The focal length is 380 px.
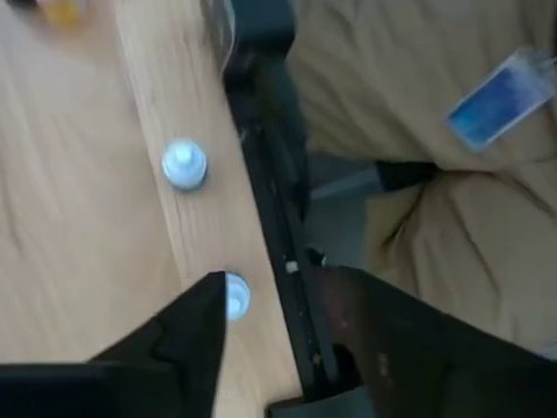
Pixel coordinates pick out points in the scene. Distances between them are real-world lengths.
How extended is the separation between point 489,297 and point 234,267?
1.186ft

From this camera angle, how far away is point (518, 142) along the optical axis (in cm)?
40.5

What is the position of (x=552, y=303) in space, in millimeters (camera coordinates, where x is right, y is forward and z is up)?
(295, 428, -102)

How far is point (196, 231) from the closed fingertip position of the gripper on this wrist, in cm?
7.8

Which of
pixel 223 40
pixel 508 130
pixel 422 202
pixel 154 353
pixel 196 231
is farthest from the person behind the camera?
pixel 422 202

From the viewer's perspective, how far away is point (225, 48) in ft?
0.50

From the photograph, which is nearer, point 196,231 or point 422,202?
point 196,231

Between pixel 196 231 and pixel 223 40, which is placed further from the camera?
pixel 196 231

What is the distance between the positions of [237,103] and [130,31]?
0.06 m

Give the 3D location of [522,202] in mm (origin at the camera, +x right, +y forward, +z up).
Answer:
(254, 413, 7)

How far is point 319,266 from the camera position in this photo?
0.629ft

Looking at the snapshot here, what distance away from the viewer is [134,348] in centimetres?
6.0

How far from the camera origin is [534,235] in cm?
42.0

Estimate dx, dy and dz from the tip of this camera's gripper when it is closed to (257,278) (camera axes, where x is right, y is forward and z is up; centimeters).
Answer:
(-1.1, 7.2, -1.3)

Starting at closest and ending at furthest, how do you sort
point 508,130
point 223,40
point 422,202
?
point 223,40 → point 508,130 → point 422,202

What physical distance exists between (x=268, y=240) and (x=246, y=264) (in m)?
0.02

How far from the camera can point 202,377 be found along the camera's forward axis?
0.07m

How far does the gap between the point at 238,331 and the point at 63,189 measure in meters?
0.11

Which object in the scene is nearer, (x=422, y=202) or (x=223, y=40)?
(x=223, y=40)

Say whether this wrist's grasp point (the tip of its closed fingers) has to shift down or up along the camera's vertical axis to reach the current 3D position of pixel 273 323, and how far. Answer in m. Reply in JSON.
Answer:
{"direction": "down", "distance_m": 0.035}

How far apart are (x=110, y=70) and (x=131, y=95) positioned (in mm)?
16

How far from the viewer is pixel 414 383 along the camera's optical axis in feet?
0.23

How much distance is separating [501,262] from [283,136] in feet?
1.20

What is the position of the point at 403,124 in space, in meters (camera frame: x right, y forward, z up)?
(0.141, 0.443, 0.096)

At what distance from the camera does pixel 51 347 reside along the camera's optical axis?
16.1cm

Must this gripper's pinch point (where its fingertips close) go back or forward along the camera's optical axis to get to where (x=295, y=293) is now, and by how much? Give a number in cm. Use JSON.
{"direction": "forward", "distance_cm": 7.7}

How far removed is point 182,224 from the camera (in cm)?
17.6
